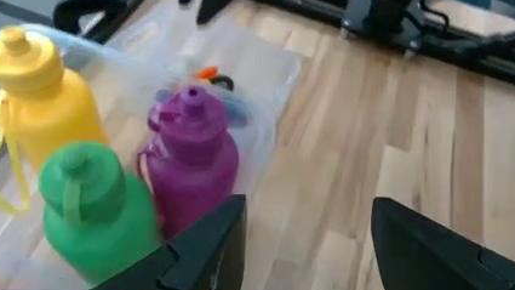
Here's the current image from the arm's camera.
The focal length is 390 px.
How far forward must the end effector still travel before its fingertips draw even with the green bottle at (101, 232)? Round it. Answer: Around 12 centimetres forward.
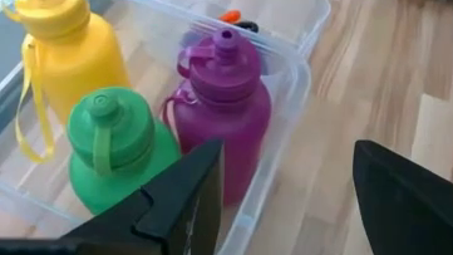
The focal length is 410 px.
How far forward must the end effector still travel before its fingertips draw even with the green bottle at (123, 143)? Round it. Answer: Around 10 centimetres forward.
